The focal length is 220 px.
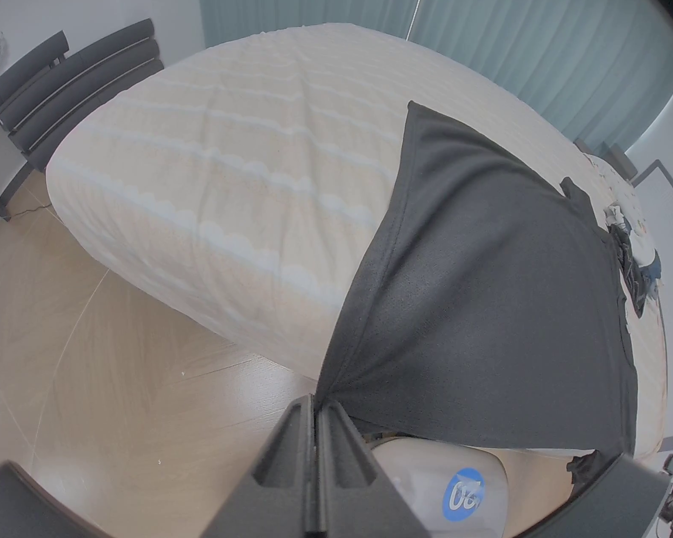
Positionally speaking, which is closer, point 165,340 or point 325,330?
point 325,330

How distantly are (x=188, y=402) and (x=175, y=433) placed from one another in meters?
0.10

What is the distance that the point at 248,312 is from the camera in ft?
0.58

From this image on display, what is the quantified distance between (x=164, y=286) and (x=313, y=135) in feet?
0.85

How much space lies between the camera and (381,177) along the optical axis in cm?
21.9

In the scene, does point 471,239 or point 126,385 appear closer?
point 471,239

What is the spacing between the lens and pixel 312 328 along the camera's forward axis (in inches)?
6.57

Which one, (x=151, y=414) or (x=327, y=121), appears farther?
(x=151, y=414)

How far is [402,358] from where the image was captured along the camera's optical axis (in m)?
0.15

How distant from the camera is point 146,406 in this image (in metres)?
0.38

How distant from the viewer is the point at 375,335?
0.14m

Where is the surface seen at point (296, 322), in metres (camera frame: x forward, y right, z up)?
(0.168, -0.031, -0.042)

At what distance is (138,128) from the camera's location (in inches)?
7.84

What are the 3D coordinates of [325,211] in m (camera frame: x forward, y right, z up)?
(0.184, -0.009, 0.049)

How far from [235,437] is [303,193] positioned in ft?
1.88

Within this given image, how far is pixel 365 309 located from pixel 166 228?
0.596 feet

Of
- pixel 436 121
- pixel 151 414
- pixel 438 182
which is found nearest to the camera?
pixel 438 182

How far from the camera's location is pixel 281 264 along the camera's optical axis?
163 mm

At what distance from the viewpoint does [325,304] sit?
0.16 metres

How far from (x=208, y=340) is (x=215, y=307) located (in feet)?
1.27

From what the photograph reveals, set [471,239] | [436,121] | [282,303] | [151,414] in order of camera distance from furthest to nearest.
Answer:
[151,414] > [436,121] > [471,239] > [282,303]

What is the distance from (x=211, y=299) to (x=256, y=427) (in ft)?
1.47

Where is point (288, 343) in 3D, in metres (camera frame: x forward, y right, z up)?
(0.200, -0.046, -0.071)
